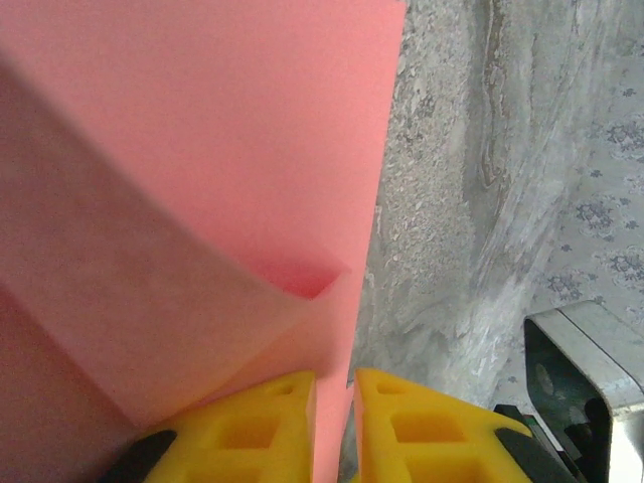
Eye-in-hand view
Relative to the hand, does the paper at pixel (221, 151) fall on the left or right?
(1) right
(2) left
-> (2) left
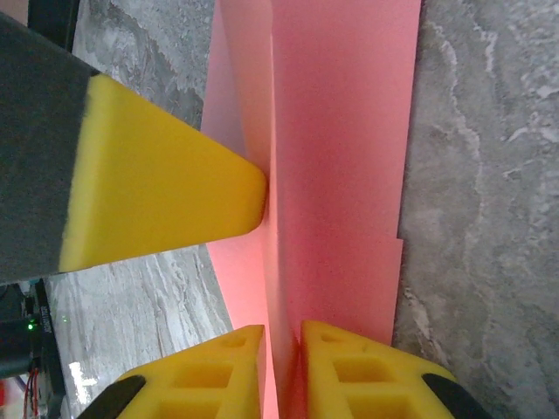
Relative to the hand, does the paper at pixel (340, 157) fall on the left or right?
(1) right
(2) left
-> (1) right
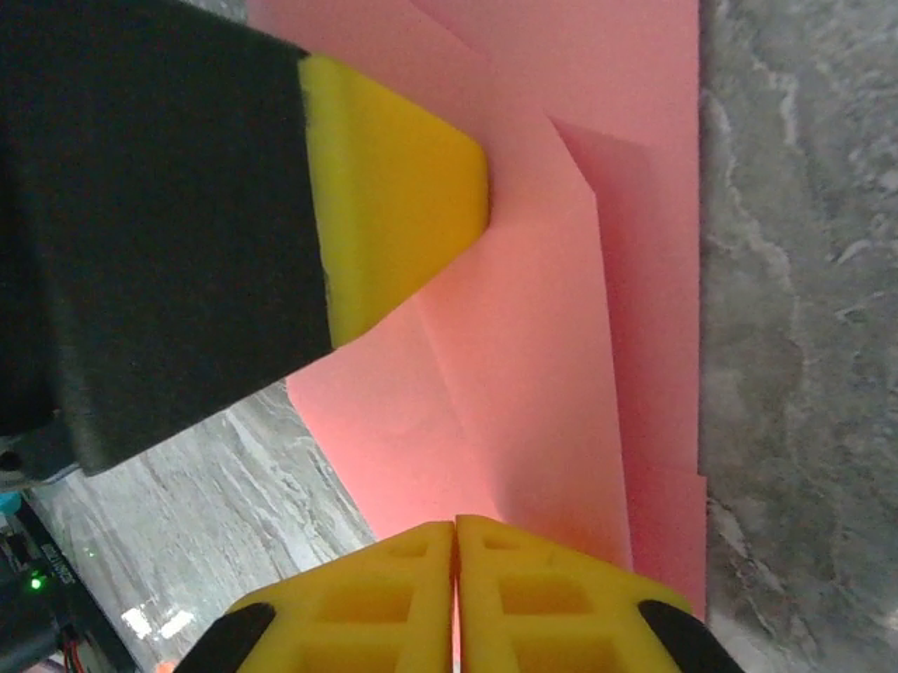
Relative to the hand, does the paper at pixel (561, 351) fall on the left or right?
(1) right
(2) left
-> (1) right
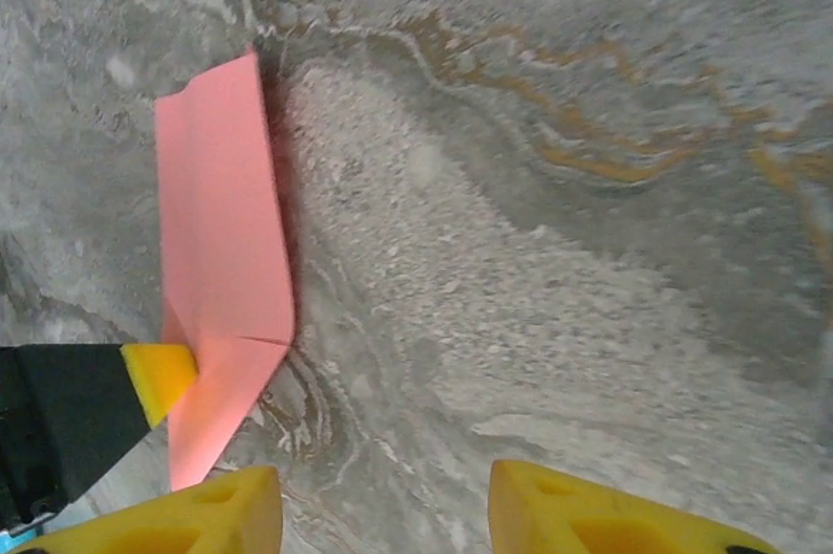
Relative to the hand, does the paper at pixel (221, 239) fall on the left or right?
(1) left
(2) right
-> (1) left
